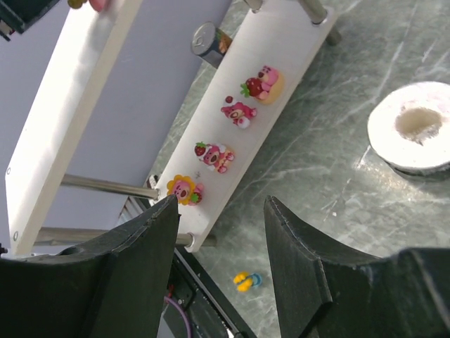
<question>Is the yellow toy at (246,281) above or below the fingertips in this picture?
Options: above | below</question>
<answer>below</answer>
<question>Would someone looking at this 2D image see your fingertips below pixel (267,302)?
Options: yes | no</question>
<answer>no</answer>
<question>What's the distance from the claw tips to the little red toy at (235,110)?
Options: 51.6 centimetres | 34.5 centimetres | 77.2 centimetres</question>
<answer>34.5 centimetres</answer>
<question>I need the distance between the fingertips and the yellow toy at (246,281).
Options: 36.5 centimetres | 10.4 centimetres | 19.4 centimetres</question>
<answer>36.5 centimetres</answer>
